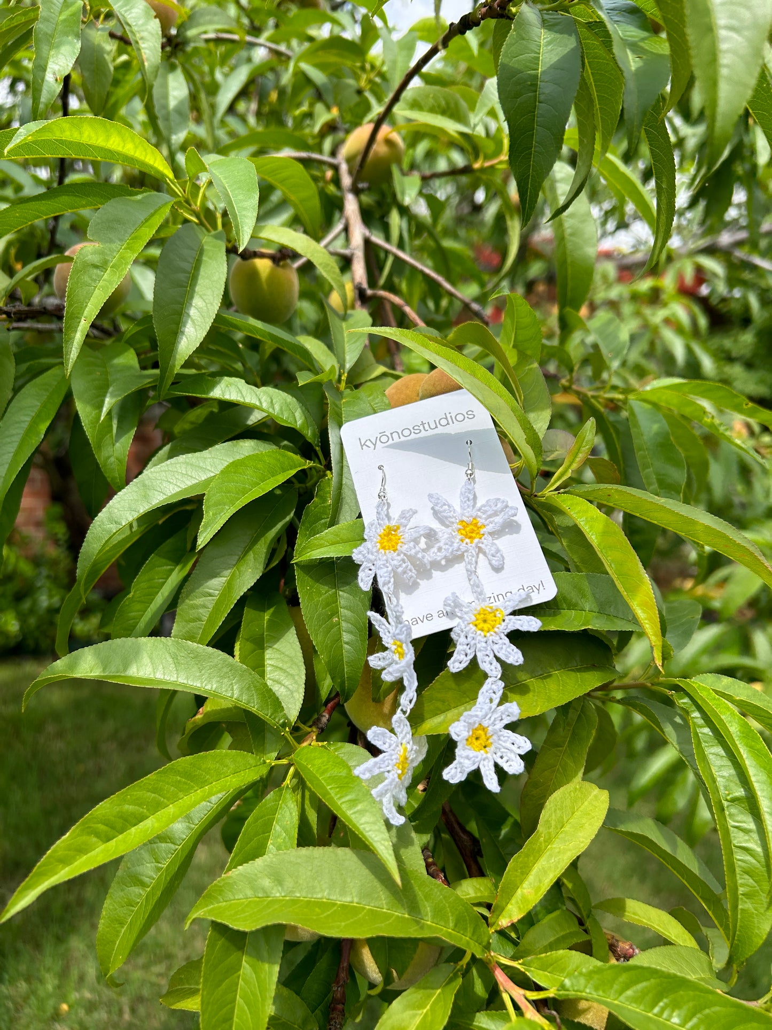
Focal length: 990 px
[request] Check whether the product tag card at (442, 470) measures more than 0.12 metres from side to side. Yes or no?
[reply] no
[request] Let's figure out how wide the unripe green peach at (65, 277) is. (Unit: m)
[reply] 0.038
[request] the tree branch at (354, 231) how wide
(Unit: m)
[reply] 0.012
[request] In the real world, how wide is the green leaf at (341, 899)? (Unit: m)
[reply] 0.028
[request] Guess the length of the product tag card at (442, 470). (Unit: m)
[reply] 0.086
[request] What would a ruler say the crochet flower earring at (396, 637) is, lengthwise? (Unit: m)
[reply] 0.130
